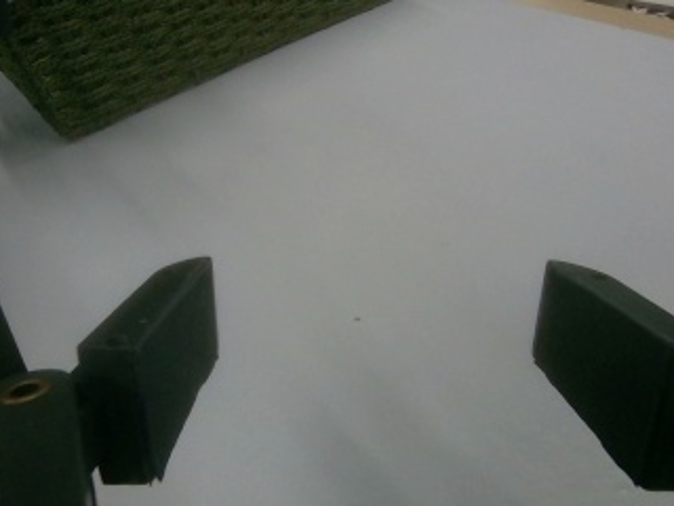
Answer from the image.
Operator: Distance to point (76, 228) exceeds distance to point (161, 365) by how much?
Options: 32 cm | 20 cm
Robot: 20 cm
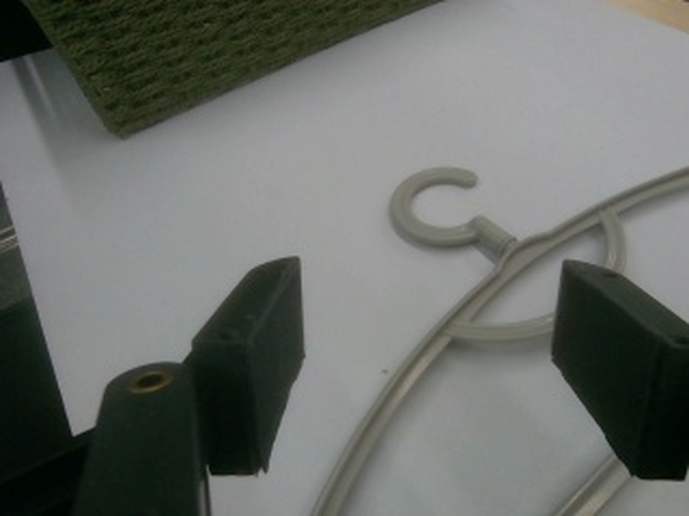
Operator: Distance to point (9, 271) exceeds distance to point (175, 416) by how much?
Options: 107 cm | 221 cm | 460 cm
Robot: 107 cm
